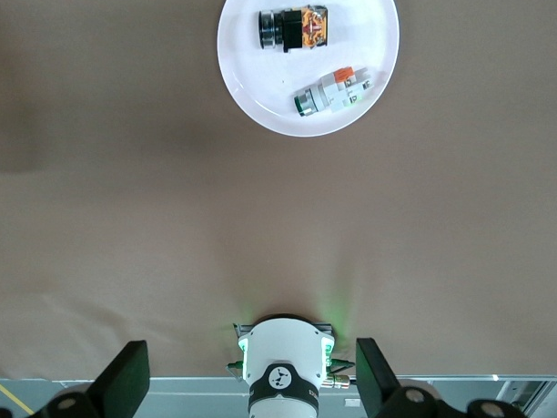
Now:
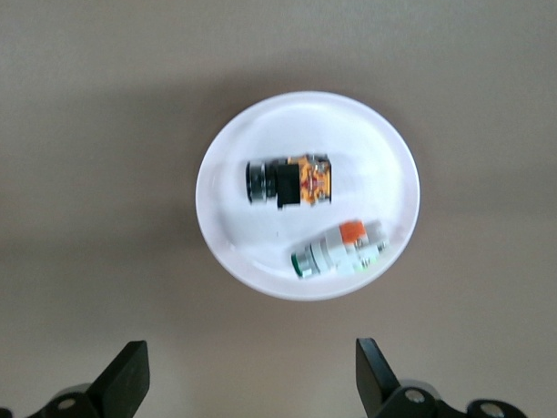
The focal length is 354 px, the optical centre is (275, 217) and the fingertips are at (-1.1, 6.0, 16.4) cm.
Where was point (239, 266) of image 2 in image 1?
[253, 110]
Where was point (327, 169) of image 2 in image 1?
[324, 15]
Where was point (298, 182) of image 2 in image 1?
[301, 28]
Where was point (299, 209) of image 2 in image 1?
[301, 53]
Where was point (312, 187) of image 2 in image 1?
[312, 31]
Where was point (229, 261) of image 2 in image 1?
[245, 107]
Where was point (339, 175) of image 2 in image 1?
[335, 25]
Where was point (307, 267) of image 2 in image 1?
[307, 106]
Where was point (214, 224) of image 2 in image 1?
[232, 73]
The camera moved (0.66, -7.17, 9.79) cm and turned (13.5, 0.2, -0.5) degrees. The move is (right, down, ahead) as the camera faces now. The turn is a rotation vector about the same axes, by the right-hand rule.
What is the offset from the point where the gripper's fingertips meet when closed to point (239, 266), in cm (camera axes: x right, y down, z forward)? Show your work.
Match in image 1: (253, 110)
Lens distortion: small
Without the rotation = (253, 110) rotated by (-13.5, -0.2, 0.5) degrees = (253, 196)
Parallax in y = 196 - 266 = -70 px
Pixels from centre = 196 - 217 = -21 px
Depth = (focal length × move down - pixels from centre × move ahead) / parallax = (354 × (-7.17) - (-21) × 9.79) / (-70) = (-2538.18 - (-205.59)) / (-70) = -2332.59 / (-70) = 33.3 cm
Right of the camera = (x - centre x) × depth / focal length = (239 - 275) × 33.3 / 354 = -3.4 cm
Down from the camera = (y - centre y) × depth / focal length = (266 - 217) × 33.3 / 354 = 4.6 cm
From the fingertips = (right, down, depth) - fingertips = (-3.4, 4.6, 33.3) - (-1.1, 6.0, 16.4) = (-2.3, -1.4, 16.9) cm
Would the fingertips close on that exact spot? no
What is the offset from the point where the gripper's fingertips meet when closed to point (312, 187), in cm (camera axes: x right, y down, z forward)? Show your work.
Match in image 1: (312, 31)
Lens distortion: small
Without the rotation = (312, 31) rotated by (-13.5, -0.2, 0.5) degrees = (309, 128)
Parallax in y = 128 - 187 = -59 px
Pixels from centre = 128 - 217 = -89 px
Depth = (focal length × move down - pixels from centre × move ahead) / parallax = (354 × (-7.17) - (-89) × 9.79) / (-59) = (-2538.18 - (-871.31)) / (-59) = -1666.87 / (-59) = 28.3 cm
Right of the camera = (x - centre x) × depth / focal length = (312 - 275) × 28.3 / 354 = 3.0 cm
Down from the camera = (y - centre y) × depth / focal length = (187 - 217) × 28.3 / 354 = -2.4 cm
From the fingertips = (right, down, depth) - fingertips = (3.0, -2.4, 28.3) - (-1.1, 6.0, 16.4) = (4.1, -8.4, 11.9) cm
Would the fingertips close on that exact spot? no
